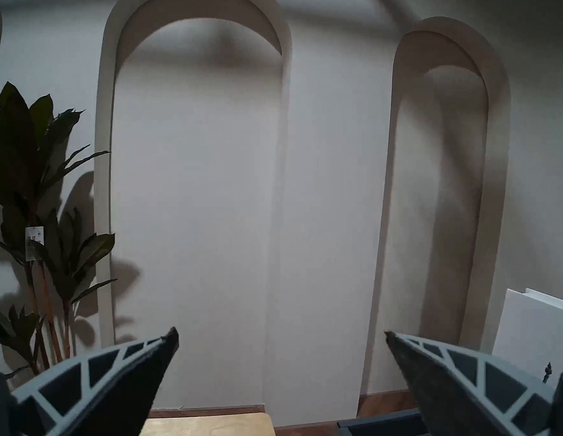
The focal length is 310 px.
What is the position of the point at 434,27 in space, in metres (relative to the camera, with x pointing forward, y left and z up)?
(1.608, -0.828, 1.056)

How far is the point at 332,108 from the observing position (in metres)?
1.421

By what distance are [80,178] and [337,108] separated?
1140 mm

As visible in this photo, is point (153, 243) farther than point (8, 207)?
Yes

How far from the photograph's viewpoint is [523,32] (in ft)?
5.364

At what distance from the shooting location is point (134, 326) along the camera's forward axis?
1.498 m

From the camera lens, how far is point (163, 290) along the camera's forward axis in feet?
4.962

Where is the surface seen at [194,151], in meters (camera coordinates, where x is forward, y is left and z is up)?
(1.496, 0.412, 0.320)

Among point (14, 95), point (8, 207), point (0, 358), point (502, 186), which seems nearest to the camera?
point (14, 95)

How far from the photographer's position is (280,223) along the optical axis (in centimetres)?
143.0

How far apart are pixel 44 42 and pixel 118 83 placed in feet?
1.208

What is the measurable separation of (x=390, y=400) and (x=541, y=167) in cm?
171.6

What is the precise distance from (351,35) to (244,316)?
146.7 centimetres

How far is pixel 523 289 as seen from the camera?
1.737 m

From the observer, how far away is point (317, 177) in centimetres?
142.7

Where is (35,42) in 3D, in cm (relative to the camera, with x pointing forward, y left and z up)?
(114.0, 103.1, 75.8)

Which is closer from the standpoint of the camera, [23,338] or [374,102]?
[23,338]

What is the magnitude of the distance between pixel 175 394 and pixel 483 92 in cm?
253.1

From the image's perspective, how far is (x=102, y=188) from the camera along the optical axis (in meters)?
1.329

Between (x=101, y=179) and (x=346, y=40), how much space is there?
1260 mm

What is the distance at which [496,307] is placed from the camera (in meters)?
1.694

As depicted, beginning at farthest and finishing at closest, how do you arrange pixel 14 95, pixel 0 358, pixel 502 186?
pixel 502 186 > pixel 0 358 > pixel 14 95

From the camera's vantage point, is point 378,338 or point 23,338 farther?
point 378,338
